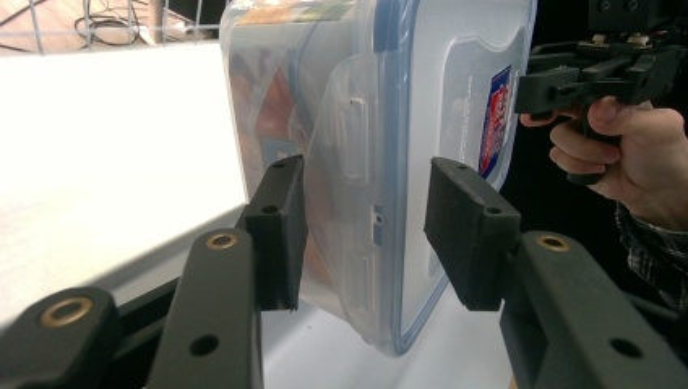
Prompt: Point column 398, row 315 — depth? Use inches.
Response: It's about 5.7in away.

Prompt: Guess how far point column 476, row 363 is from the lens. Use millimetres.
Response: It's roughly 413mm from the lens.

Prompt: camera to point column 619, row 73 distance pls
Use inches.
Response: I'd say 9.0in.

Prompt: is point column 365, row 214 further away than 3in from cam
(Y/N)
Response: Y.

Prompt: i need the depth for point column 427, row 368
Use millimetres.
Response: Estimated at 385mm.

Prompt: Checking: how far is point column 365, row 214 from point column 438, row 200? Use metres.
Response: I'd say 0.027m.

